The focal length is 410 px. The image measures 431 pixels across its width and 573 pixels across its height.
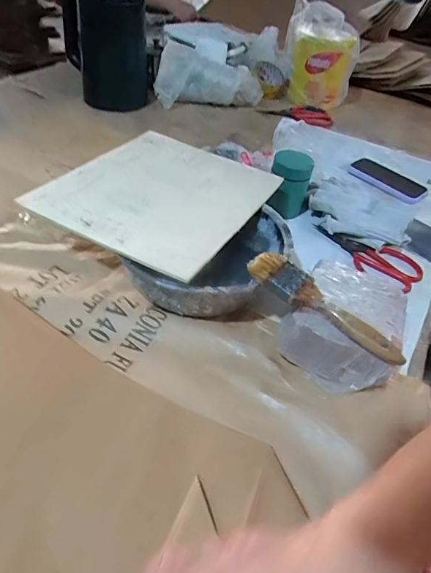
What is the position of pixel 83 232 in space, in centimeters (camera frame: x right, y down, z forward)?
(-14.6, -6.0, 45.6)

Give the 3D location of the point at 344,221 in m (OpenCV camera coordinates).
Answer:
(0.204, -0.104, 0.651)

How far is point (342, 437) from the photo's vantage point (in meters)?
0.387

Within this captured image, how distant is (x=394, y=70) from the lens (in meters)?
1.322

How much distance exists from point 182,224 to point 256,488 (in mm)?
306

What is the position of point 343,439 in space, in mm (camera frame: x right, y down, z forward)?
(120, 144, 386)

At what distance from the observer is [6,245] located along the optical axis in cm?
54.8

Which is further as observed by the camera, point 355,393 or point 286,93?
point 286,93

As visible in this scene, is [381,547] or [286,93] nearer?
[381,547]

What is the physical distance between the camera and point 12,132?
32.68 inches

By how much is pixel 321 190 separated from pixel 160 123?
455 millimetres

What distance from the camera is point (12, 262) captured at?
523 millimetres

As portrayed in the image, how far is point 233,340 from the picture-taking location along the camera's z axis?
0.472 m

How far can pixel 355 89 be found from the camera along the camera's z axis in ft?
4.402

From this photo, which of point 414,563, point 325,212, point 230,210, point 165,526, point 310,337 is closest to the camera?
point 414,563

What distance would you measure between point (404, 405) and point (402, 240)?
314 millimetres

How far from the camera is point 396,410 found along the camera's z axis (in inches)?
16.14

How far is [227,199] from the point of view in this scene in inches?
21.92

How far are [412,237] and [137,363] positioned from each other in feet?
1.622

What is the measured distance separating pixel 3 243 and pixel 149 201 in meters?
0.206

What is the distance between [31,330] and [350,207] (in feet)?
1.678

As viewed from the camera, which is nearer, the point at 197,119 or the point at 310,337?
the point at 310,337

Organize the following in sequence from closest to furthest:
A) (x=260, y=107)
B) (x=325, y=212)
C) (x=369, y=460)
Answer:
(x=369, y=460), (x=325, y=212), (x=260, y=107)
